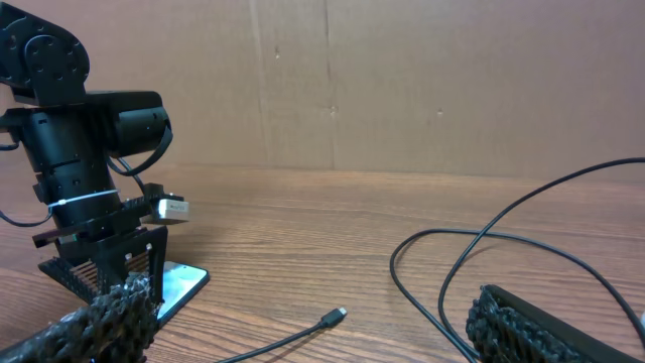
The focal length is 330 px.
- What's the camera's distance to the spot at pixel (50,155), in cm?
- 29.0cm
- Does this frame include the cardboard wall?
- yes
